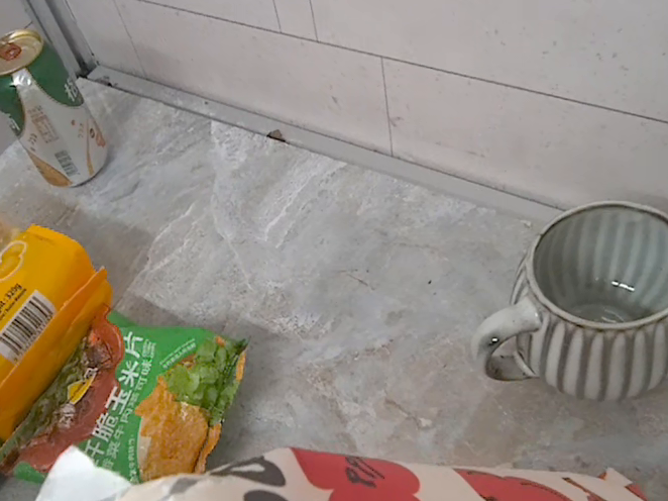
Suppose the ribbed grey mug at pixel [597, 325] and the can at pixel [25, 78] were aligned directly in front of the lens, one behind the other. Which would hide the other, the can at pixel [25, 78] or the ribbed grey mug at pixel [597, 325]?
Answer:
the ribbed grey mug
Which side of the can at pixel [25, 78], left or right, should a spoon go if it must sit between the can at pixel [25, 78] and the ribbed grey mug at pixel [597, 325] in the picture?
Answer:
right
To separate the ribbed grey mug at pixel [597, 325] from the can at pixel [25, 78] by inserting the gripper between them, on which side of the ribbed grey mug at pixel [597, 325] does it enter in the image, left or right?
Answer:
left
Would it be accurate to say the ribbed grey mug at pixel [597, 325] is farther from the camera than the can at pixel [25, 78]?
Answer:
no
